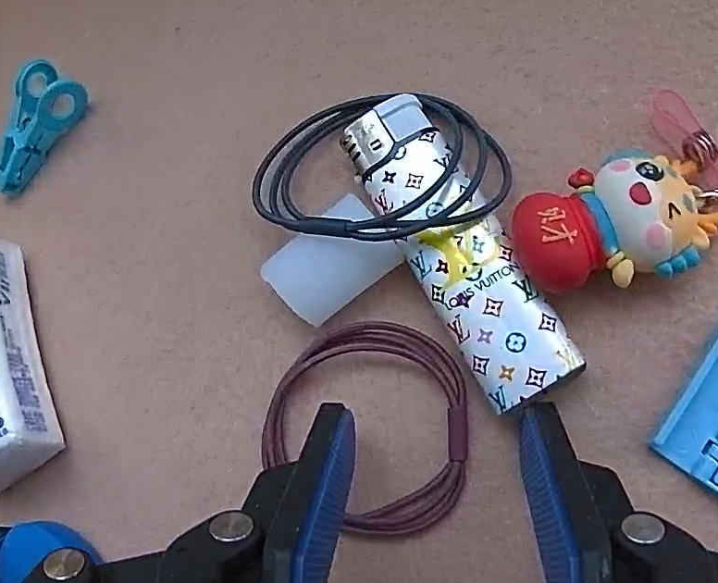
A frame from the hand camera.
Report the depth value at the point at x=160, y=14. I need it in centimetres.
About 19.1 cm

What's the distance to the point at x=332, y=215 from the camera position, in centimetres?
About 13.8 cm

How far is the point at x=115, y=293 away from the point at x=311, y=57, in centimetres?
About 9.4 cm

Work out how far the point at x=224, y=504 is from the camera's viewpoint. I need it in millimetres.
About 143 mm

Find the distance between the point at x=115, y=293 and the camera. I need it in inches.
About 6.6 in

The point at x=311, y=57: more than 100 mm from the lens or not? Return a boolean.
True

